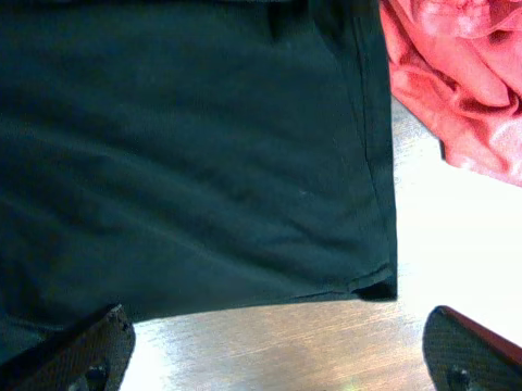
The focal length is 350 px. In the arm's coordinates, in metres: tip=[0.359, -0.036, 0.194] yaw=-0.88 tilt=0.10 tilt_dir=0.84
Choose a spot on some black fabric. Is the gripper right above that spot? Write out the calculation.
Black fabric: at (163, 136)
Going straight down, the gripper lands at: (282, 156)
Error right in the image ≈ -0.095 m
Error up in the image ≈ 0.016 m
Image right, in the arm's axes = (cos(yaw), sin(yaw)) = (cos(-0.88), sin(-0.88)) = (0.637, -0.771)
Image up, in the arm's axes = (-sin(yaw), cos(yaw)) = (0.771, 0.637)
Move = error right · image right + error up · image up = -0.095 · (0.637, -0.771) + 0.016 · (0.771, 0.637) = (-0.048, 0.083) m
Goal = tip + move = (0.359, -0.036) + (-0.048, 0.083) = (0.311, 0.047) m
Distance to move = √((-0.048)² + 0.083²) = 0.096 m
Lined up (within 0.02 m)? 0.096 ≥ 0.02, so no
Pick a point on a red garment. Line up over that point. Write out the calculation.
Red garment: at (509, 68)
Going straight down, the gripper lands at: (282, 156)
Error right in the image ≈ 0.144 m
Error up in the image ≈ 0.067 m
Image right, in the arm's axes = (cos(yaw), sin(yaw)) = (cos(-0.88), sin(-0.88)) = (0.637, -0.771)
Image up, in the arm's axes = (-sin(yaw), cos(yaw)) = (0.771, 0.637)
Move = error right · image right + error up · image up = 0.144 · (0.637, -0.771) + 0.067 · (0.771, 0.637) = (0.143, -0.068) m
Goal = tip + move = (0.359, -0.036) + (0.143, -0.068) = (0.502, -0.104) m
Distance to move = √(0.143² + (-0.068)²) = 0.158 m
Lined up before moving (within 0.02 m)? 0.158 ≥ 0.02, so no
